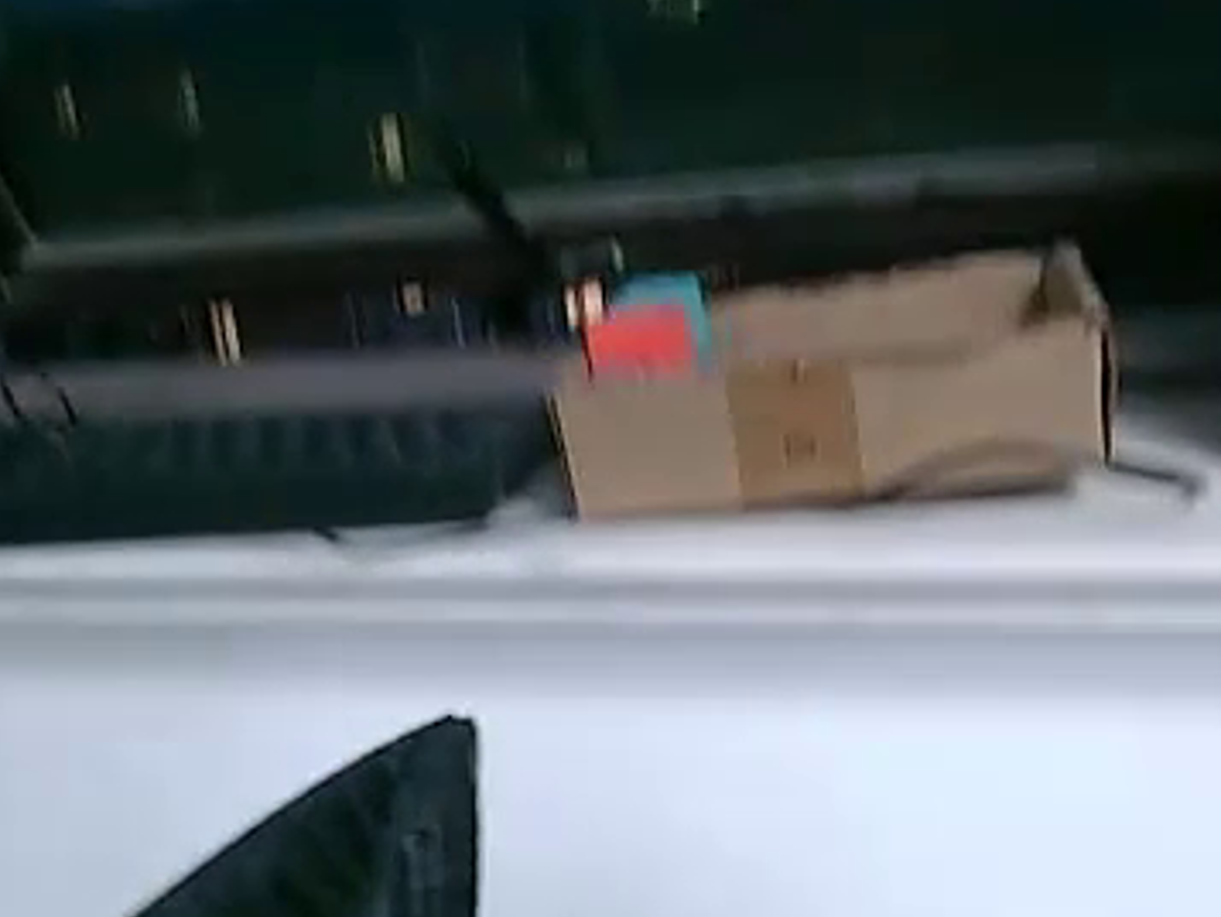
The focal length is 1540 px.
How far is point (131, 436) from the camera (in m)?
0.693
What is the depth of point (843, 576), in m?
0.518
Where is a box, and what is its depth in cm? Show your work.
Location: (959, 374)
Endpoints: (556, 411), (1108, 361)
Size in pixels = sqrt((1108 - 556)^2 + (411 - 361)^2) = 554 px
Physical size ≈ 18.9 cm
Distance = focal length * physical size / size in pixels = 1540 * 18.9 / 554 = 52.5 cm
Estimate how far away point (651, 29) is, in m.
0.669
